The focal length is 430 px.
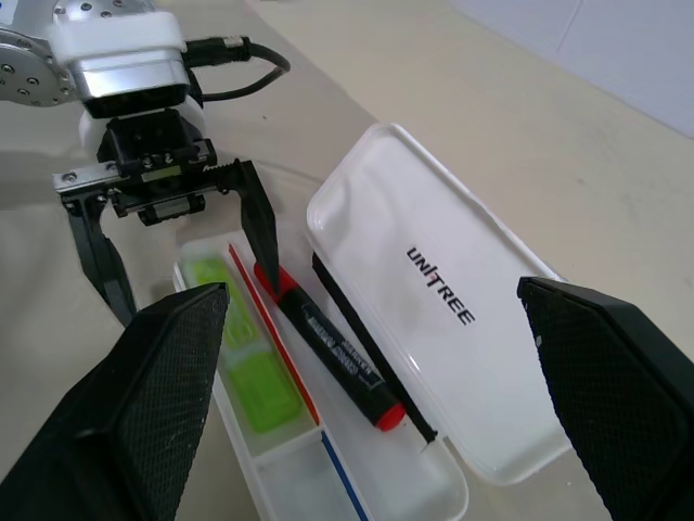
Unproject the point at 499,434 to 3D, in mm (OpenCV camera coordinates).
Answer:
(74, 82, 199)

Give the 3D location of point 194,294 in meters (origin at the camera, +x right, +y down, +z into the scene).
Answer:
(-0.030, 0.007, 0.088)

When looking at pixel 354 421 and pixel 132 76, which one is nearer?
pixel 132 76

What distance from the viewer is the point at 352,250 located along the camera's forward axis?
0.268 m

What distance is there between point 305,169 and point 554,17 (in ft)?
1.846

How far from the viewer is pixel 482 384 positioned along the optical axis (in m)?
0.210

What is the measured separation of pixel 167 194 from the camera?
231 mm

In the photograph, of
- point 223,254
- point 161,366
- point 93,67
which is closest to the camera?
point 161,366

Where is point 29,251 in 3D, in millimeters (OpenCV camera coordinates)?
(-195, -6, 265)

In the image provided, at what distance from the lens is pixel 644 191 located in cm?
44.3

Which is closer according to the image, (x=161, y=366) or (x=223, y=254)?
(x=161, y=366)

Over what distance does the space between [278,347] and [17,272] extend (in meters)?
0.164

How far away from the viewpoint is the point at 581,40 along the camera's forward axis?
0.649 m

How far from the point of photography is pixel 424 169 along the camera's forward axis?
0.254m

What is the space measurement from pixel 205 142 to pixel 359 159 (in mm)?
99

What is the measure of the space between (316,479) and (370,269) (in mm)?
118

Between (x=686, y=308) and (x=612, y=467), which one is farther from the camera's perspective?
(x=686, y=308)

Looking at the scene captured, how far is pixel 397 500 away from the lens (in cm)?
20.0

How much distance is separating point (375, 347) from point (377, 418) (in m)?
0.041

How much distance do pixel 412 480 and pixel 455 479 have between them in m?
0.022

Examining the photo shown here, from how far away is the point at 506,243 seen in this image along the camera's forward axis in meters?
0.223

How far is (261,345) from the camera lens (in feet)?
0.762

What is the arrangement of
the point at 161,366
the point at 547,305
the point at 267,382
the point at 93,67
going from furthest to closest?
the point at 267,382 → the point at 93,67 → the point at 547,305 → the point at 161,366
